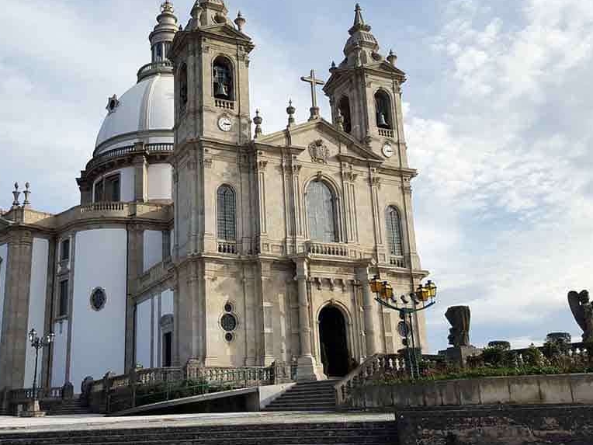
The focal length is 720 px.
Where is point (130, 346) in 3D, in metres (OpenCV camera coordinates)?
(-8.69, 6.52, 37.26)

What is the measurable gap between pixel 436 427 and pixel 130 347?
28.1m

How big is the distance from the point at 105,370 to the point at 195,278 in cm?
932

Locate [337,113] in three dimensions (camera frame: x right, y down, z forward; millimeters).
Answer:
(2320, -6241, 41580)

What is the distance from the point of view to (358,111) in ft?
131

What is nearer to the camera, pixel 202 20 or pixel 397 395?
pixel 397 395

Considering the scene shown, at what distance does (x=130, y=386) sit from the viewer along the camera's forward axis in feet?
93.3

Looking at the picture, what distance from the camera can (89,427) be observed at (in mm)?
16148

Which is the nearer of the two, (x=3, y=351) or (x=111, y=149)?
(x=3, y=351)

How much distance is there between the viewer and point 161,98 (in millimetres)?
49239

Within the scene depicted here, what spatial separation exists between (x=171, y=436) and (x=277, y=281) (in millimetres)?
18736

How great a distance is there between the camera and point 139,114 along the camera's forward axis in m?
48.4

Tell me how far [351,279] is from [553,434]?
74.4ft

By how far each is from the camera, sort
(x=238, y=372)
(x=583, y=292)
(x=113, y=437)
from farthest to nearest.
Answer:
(x=238, y=372) > (x=583, y=292) > (x=113, y=437)

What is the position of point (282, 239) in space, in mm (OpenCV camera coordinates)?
(-673, 787, 33330)

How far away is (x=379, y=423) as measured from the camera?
13332 millimetres

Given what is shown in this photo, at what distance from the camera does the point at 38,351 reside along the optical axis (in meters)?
38.3

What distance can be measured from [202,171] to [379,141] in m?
11.1

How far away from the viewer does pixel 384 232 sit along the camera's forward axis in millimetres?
36660

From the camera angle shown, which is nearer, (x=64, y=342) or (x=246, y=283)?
(x=246, y=283)

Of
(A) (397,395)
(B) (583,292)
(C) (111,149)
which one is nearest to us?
(A) (397,395)

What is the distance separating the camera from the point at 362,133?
1545 inches

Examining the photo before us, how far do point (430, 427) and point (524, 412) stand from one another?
56.4 inches
